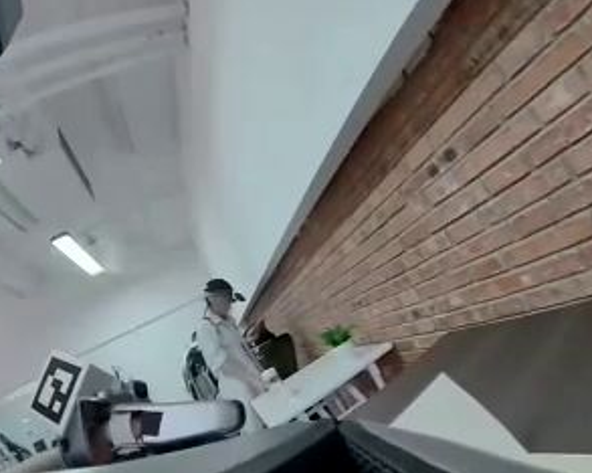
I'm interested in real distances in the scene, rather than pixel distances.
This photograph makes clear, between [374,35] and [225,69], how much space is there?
96.2cm

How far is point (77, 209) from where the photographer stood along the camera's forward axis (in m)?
2.868

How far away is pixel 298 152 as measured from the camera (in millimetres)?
1046

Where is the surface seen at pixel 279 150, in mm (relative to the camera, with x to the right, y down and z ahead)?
(-64, -324, 1162)

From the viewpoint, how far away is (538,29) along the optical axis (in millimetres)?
400

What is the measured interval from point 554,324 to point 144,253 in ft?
15.724

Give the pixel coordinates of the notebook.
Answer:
[550, 465]

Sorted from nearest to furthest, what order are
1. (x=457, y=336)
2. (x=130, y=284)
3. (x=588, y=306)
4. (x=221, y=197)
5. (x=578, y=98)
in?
(x=578, y=98)
(x=588, y=306)
(x=457, y=336)
(x=221, y=197)
(x=130, y=284)

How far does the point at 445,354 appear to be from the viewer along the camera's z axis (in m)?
0.707

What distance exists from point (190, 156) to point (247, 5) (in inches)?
71.55

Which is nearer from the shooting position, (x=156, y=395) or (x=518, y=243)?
(x=518, y=243)

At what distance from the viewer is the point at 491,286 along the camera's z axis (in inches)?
26.65

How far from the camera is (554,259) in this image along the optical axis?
20.10 inches

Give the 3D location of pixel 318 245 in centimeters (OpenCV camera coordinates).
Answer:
(10.4, 4.2, 145.6)

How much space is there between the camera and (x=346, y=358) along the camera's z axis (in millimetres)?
1240

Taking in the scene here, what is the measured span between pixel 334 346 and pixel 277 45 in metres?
1.159

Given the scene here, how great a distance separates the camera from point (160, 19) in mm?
1466

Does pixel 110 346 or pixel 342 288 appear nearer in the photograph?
pixel 342 288
